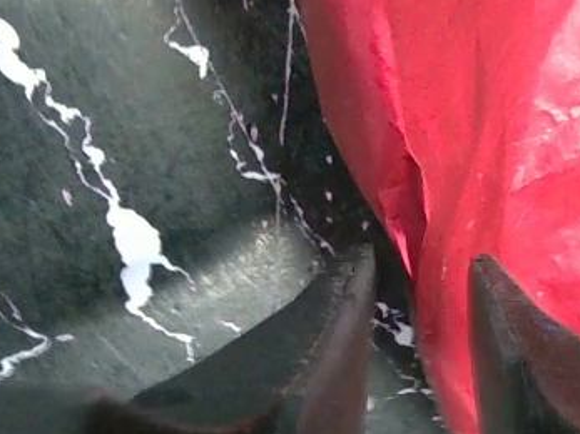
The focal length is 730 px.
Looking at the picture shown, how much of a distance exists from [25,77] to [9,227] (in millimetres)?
37

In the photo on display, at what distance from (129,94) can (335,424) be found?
117mm

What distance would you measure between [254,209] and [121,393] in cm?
6.0

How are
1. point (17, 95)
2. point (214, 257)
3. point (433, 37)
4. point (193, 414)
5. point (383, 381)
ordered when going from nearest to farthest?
point (193, 414) → point (433, 37) → point (17, 95) → point (214, 257) → point (383, 381)

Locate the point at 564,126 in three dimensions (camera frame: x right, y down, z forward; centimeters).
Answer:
(7.0, -2.3, 17.6)

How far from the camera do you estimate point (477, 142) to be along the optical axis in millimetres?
164

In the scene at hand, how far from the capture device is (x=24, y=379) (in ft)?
0.653

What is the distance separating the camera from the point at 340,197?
0.690ft

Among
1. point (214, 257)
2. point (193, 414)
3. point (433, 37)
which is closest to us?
point (193, 414)

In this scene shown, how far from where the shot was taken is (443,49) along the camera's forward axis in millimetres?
145

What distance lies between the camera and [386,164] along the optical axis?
14.8 cm

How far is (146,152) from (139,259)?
2.8 centimetres

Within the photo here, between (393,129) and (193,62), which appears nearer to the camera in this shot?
(393,129)

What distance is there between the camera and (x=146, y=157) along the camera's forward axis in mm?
194

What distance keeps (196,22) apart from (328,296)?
3.96 inches

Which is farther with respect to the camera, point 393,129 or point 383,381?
point 383,381

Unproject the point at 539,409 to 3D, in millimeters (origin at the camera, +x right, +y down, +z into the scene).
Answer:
(24, 18, 67)

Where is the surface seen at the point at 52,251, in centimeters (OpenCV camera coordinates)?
(-5.7, 0.8, 19.3)

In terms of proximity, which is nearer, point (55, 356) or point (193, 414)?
point (193, 414)

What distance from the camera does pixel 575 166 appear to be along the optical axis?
181mm

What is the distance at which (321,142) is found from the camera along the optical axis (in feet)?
0.673

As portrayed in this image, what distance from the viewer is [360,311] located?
0.409 ft

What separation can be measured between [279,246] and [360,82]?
3.21 inches
